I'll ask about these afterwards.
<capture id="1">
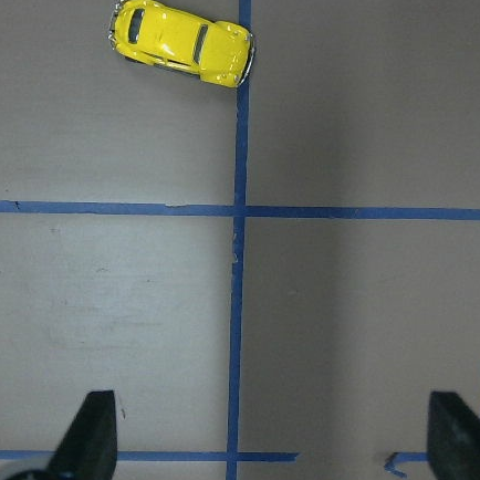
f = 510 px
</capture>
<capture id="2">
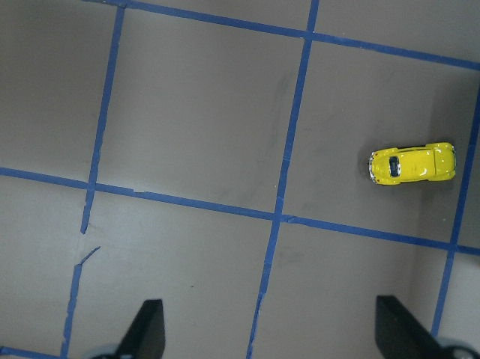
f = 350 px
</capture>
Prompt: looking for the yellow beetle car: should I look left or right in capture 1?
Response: left

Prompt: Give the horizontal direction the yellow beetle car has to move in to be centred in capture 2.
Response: left

